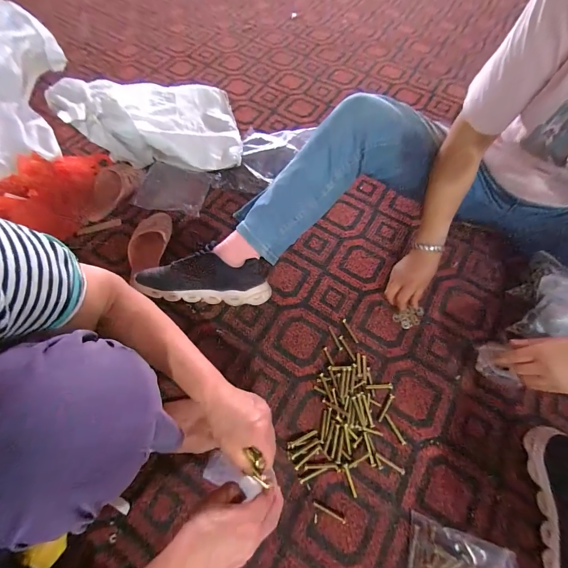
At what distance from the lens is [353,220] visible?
2.374 ft

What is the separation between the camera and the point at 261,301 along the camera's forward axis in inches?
22.19

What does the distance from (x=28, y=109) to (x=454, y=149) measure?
1.06 metres

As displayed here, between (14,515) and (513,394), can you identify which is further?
(513,394)

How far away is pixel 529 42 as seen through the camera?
41.8cm

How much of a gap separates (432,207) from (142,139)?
2.094 ft

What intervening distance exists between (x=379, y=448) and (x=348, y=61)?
4.044ft

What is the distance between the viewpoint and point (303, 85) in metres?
0.98

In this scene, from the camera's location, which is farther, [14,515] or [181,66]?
[181,66]

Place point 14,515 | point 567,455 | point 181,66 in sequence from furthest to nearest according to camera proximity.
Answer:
point 181,66, point 567,455, point 14,515

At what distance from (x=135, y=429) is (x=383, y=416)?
439 mm

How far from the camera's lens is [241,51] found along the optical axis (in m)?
1.05

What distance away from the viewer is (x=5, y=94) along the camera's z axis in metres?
0.71

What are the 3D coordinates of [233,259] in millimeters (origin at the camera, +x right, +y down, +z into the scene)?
(-96, -46, 547)

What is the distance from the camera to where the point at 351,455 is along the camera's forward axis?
0.48 meters

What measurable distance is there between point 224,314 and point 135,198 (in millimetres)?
391

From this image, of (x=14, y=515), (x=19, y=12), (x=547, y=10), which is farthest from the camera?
(x=19, y=12)

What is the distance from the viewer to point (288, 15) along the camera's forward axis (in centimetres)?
119.5

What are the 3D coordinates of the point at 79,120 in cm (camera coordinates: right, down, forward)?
(-37.3, -29.9, 52.8)

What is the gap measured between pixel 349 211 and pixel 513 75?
0.37 m

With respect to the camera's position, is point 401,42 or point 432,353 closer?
point 432,353

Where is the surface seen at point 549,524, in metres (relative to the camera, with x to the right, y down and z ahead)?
(0.406, 0.368, 0.435)

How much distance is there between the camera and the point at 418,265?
571 millimetres
